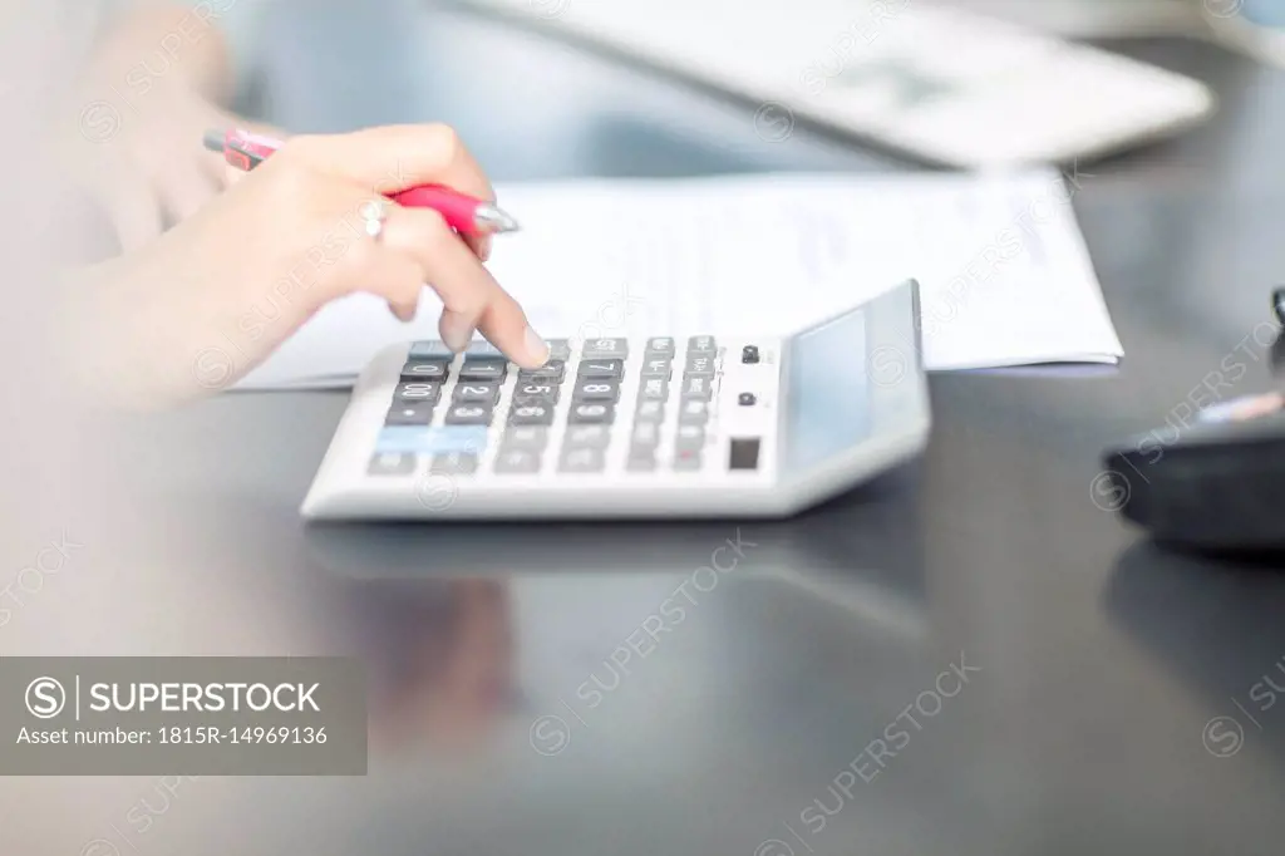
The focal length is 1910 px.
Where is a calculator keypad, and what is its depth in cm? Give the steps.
Location: (556, 409)
Endpoints: (387, 421), (753, 397)
Apparent size = √((753 - 387)² + (421 - 397)²) = 367 px
Physical size ≈ 10.3 cm
Distance from the camera = focal length · physical size / apparent size = 1910 · 10.3 / 367 = 53.6 cm
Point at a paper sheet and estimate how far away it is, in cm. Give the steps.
Location: (767, 266)
Endpoints: (247, 382), (1082, 247)
Apparent size = √((1082 - 247)² + (382 - 247)²) = 846 px
Physical size ≈ 28.9 cm
Distance from the camera = focal length · physical size / apparent size = 1910 · 28.9 / 846 = 65.2 cm
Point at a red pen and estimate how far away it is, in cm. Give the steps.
Location: (415, 197)
Endpoints: (205, 138), (516, 225)
Apparent size = √((516 - 205)² + (225 - 138)²) = 323 px
Physical size ≈ 9.8 cm
Distance from the camera = focal length · physical size / apparent size = 1910 · 9.8 / 323 = 58.0 cm
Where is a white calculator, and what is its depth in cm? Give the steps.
Location: (631, 424)
Endpoints: (323, 466), (924, 393)
Apparent size = √((924 - 323)² + (466 - 393)²) = 605 px
Physical size ≈ 16.7 cm
Distance from the camera = focal length · physical size / apparent size = 1910 · 16.7 / 605 = 52.7 cm
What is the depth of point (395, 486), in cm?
51.3
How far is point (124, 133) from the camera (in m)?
0.701
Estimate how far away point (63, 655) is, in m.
0.486
